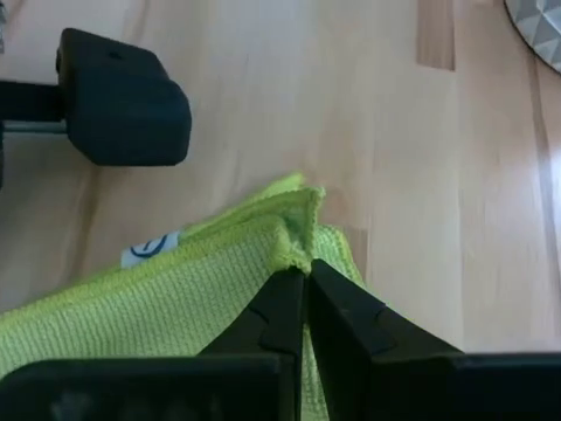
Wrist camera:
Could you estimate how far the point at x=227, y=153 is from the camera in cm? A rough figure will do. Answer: Approx. 18 cm
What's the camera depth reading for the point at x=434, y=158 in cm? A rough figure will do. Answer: Approx. 19 cm
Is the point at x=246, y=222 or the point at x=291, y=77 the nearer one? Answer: The point at x=246, y=222
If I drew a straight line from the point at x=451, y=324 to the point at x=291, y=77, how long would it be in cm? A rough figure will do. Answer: Approx. 14 cm
